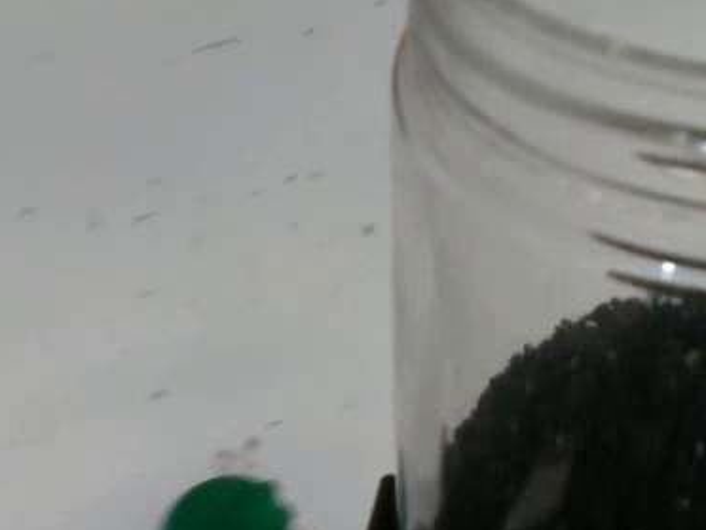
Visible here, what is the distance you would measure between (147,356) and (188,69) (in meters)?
0.192

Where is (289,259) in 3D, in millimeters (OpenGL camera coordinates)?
(-28, 3, -509)

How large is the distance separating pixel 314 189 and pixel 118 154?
0.375 ft

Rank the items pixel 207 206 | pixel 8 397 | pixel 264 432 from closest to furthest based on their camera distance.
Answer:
pixel 264 432 < pixel 8 397 < pixel 207 206

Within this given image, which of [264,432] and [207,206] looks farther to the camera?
[207,206]

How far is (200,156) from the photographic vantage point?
1.869ft

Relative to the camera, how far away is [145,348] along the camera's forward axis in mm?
495

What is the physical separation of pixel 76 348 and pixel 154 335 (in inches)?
1.42

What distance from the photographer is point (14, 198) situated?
58.3 centimetres

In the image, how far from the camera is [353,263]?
1.635ft

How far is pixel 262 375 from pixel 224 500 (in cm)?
16.0

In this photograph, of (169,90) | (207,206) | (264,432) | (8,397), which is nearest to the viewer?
(264,432)

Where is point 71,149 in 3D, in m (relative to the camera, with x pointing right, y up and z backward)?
(-0.145, 0.060, -0.599)

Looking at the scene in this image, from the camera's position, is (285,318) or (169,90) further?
(169,90)

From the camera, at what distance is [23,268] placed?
546 mm

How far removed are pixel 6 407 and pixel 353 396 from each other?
154 millimetres

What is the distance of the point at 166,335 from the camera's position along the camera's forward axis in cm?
49.7

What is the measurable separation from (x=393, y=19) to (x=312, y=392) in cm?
23.4

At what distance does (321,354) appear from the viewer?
0.469 meters

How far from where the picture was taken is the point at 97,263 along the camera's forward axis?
537mm

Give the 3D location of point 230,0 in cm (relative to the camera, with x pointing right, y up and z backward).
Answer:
(-6.8, 14.7, -65.1)

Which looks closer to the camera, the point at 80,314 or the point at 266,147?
the point at 80,314

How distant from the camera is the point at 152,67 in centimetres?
62.9
